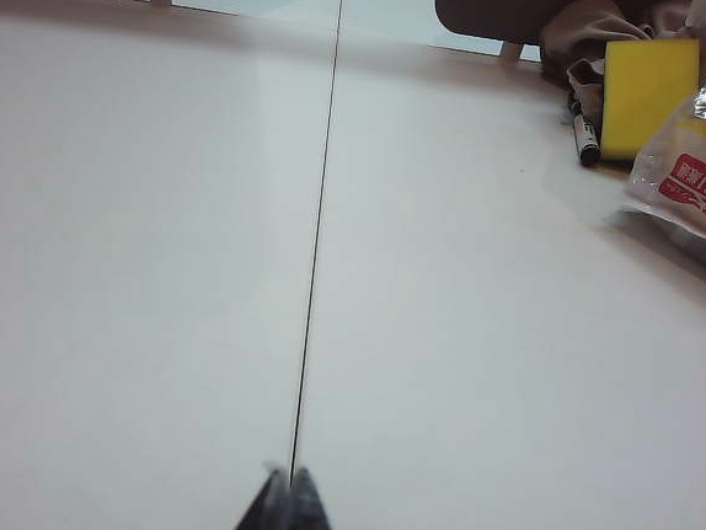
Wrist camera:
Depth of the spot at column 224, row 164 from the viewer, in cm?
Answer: 38.6
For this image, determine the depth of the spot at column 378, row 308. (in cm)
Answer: 29.7
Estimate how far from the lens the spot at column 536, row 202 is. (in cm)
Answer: 41.3
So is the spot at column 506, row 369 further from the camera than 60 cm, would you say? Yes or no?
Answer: no
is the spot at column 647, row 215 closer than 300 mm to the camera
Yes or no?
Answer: no
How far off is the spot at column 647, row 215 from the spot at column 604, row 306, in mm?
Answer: 134
